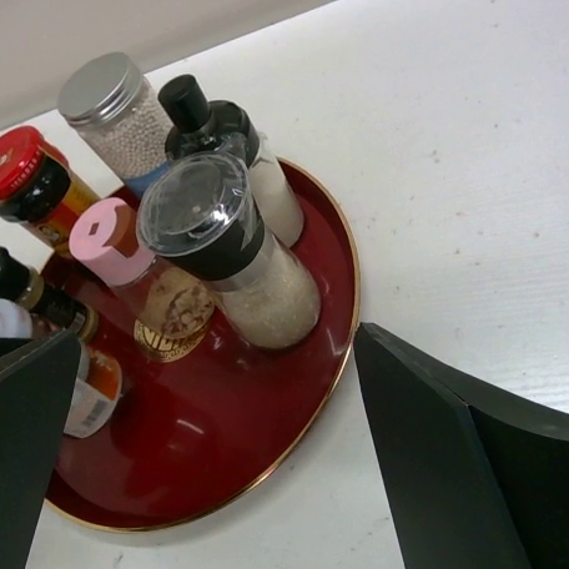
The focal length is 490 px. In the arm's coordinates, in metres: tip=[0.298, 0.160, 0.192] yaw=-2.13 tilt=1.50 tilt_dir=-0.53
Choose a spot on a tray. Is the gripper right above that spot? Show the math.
Tray: at (213, 409)
Where the gripper would land: (361, 467)
Gap right in the image ≈ -0.090 m
Gap up in the image ≈ 0.048 m
Image right, in the arm's axes = (cos(yaw), sin(yaw)) = (cos(-2.13), sin(-2.13)) = (-0.531, -0.848)
Image up, in the arm's axes = (-sin(yaw), cos(yaw)) = (0.848, -0.531)
Move = gap right * image right + gap up * image up = -0.090 * (-0.531, -0.848) + 0.048 * (0.848, -0.531) = (0.088, 0.051) m
New position = tip + move = (0.298, 0.160) + (0.088, 0.051) = (0.386, 0.211) m
Length of the move = sqrt(0.088^2 + 0.051^2) = 0.102 m
Lined up (within 0.02 m)? 0.102 >= 0.02, so no
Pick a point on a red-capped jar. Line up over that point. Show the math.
Red-capped jar: at (28, 182)
Where the gripper would land: (361, 467)
Gap right in the image ≈ -0.167 m
Gap up in the image ≈ 0.180 m
Image right, in the arm's axes = (cos(yaw), sin(yaw)) = (cos(-2.13), sin(-2.13)) = (-0.531, -0.848)
Image up, in the arm's axes = (-sin(yaw), cos(yaw)) = (0.848, -0.531)
Move = gap right * image right + gap up * image up = -0.167 * (-0.531, -0.848) + 0.180 * (0.848, -0.531) = (0.241, 0.046) m
New position = tip + move = (0.298, 0.160) + (0.241, 0.046) = (0.539, 0.206) m
Length of the move = sqrt(0.241^2 + 0.046^2) = 0.245 m
Lined up already (within 0.02 m)? 0.245 >= 0.02, so no
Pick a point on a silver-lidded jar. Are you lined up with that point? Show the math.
Silver-lidded jar: at (109, 104)
Where the gripper would land: (361, 467)
Gap right in the image ≈ -0.083 m
Gap up in the image ≈ 0.189 m
Image right, in the arm's axes = (cos(yaw), sin(yaw)) = (cos(-2.13), sin(-2.13)) = (-0.531, -0.848)
Image up, in the arm's axes = (-sin(yaw), cos(yaw)) = (0.848, -0.531)
Move = gap right * image right + gap up * image up = -0.083 * (-0.531, -0.848) + 0.189 * (0.848, -0.531) = (0.204, -0.030) m
New position = tip + move = (0.298, 0.160) + (0.204, -0.030) = (0.502, 0.130) m
Length of the move = sqrt(0.204^2 + (-0.030)^2) = 0.206 m
Lined up (within 0.02 m)? 0.206 >= 0.02, so no
